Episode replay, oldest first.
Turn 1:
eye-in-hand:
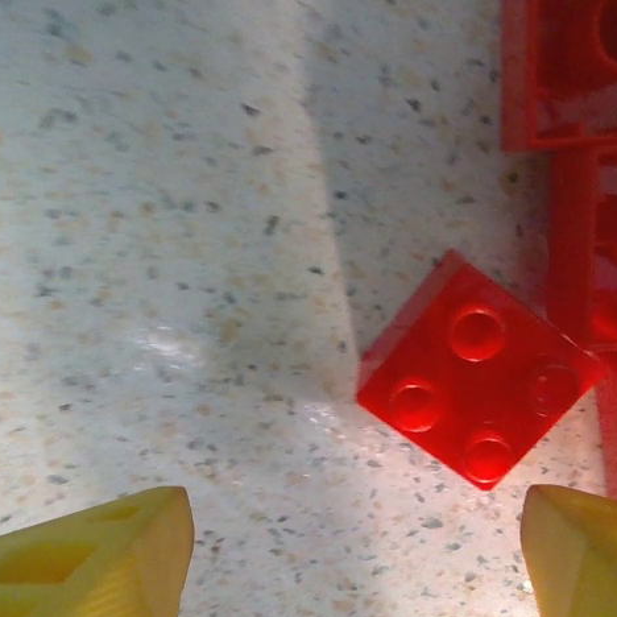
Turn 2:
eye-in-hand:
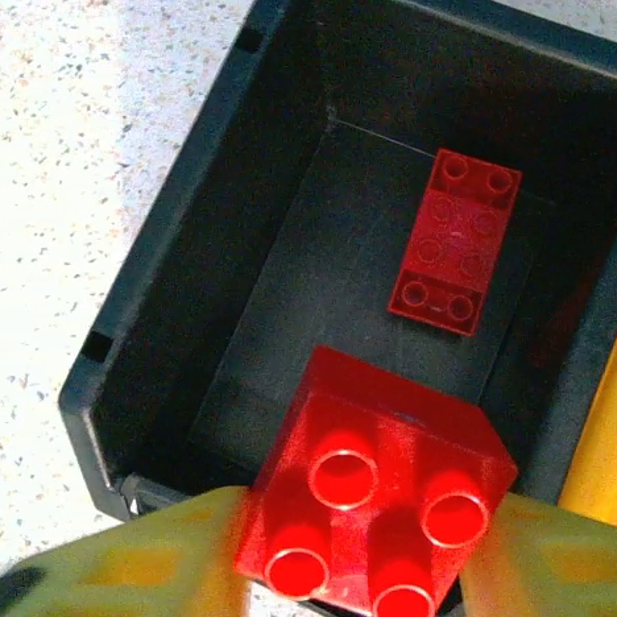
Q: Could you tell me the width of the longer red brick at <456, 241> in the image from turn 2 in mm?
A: approx. 31 mm
